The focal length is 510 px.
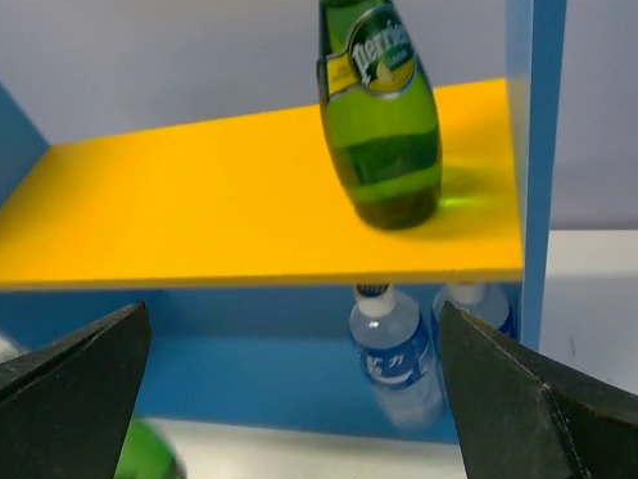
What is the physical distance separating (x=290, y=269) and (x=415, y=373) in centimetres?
16.1

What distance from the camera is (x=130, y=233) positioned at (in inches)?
16.33

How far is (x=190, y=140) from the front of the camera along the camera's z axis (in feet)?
1.59

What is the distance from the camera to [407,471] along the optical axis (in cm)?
48.7

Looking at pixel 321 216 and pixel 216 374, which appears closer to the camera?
pixel 321 216

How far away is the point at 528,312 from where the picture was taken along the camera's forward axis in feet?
1.02

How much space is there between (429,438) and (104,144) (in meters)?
0.45

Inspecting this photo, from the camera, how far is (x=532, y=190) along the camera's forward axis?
242mm

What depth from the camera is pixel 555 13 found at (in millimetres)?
182

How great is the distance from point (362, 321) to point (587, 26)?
0.34 meters

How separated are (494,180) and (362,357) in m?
0.18

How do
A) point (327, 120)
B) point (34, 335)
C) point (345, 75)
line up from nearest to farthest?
1. point (345, 75)
2. point (327, 120)
3. point (34, 335)

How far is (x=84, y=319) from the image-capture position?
59.4 cm

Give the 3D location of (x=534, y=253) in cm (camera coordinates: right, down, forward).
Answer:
(11.6, 0.8, 27.3)

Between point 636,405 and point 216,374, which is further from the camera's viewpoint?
point 216,374

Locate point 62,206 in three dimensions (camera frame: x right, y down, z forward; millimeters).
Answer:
(-244, -32, 474)

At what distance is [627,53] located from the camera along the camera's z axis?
47.4 cm

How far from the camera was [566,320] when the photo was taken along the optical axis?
1.800ft

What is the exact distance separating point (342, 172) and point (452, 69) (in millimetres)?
289

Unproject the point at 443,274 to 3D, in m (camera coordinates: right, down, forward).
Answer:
(0.075, 0.021, 0.304)

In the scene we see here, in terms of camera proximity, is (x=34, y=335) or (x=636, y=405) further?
(x=34, y=335)

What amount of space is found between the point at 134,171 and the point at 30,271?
12.9 cm

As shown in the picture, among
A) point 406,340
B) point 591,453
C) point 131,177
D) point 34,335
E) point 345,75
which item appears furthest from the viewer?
point 34,335
